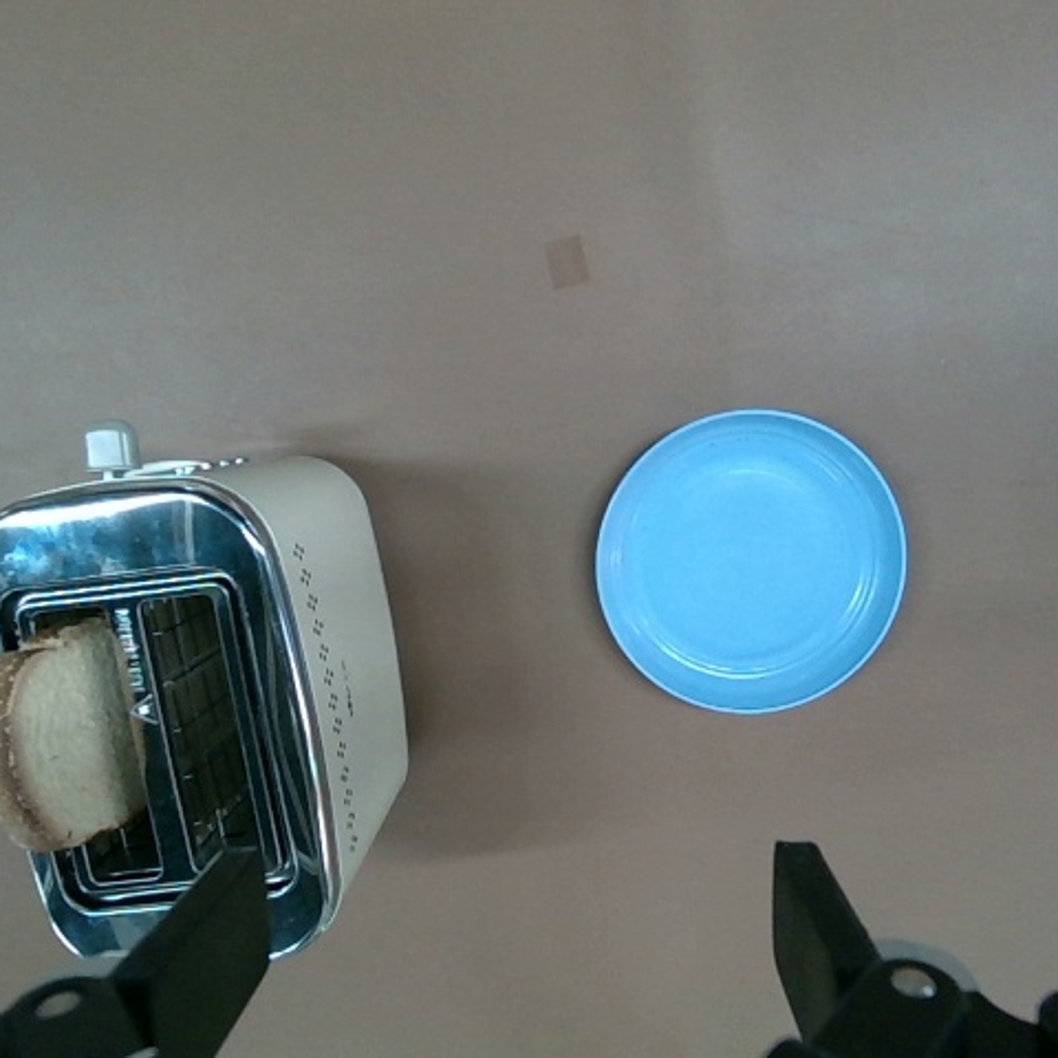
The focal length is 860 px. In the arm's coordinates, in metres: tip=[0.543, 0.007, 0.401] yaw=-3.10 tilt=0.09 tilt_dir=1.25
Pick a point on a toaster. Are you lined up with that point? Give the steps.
Toaster: at (344, 640)
Spot straight below the gripper: (585, 523)
Offset right in the picture ≈ -0.130 m
Offset up in the picture ≈ -0.044 m
Picture right, in the arm's axes = (cos(yaw), sin(yaw)) = (cos(-3.10), sin(-3.10)) = (-0.999, -0.042)
Picture up, in the arm's axes = (-sin(yaw), cos(yaw)) = (0.042, -0.999)
Move = offset right · picture right + offset up · picture up = -0.130 · (-0.999, -0.042) + (-0.044) · (0.042, -0.999) = (0.128, 0.049) m
Goal = tip + move = (0.543, 0.007) + (0.128, 0.049) = (0.671, 0.056) m
Length of the move = √(0.128² + 0.049²) = 0.137 m
Lined up (within 0.02 m)? 0.137 ≥ 0.02, so no
